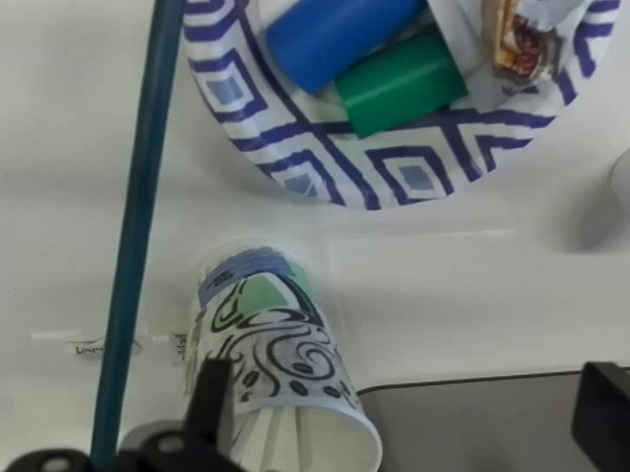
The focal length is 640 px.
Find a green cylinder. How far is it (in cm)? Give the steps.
Location: (400, 83)
Edge pixels: (379, 49), (416, 120)
Span in pixels = sqrt((416 - 379)^2 + (120 - 49)^2) = 80 px
Physical span: about 3.0 cm
Depth = focal length * physical span / span in pixels = 640 * 3.0 / 80 = 24.0 cm
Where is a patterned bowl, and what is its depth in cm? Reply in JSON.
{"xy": [417, 178], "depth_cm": 26.4}
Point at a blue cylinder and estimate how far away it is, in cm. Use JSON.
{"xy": [330, 39], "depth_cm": 22.8}
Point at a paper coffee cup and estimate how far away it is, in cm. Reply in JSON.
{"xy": [287, 348], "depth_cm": 25.0}
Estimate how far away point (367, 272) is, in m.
0.34
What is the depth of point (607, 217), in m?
0.33
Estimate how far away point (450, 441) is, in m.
0.39
